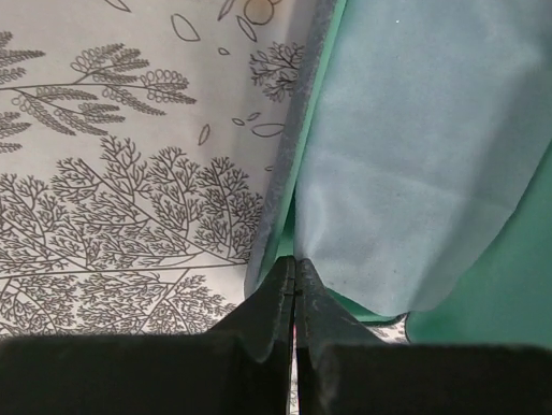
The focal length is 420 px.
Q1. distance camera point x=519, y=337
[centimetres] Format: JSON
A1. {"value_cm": 15.5}

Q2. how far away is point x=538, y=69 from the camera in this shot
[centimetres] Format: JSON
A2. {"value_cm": 12.9}

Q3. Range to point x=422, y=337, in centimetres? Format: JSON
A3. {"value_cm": 18.1}

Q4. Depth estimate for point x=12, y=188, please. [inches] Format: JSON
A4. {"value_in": 5.4}

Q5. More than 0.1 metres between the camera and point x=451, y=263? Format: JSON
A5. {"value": true}

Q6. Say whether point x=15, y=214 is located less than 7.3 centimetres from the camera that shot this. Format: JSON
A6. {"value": false}

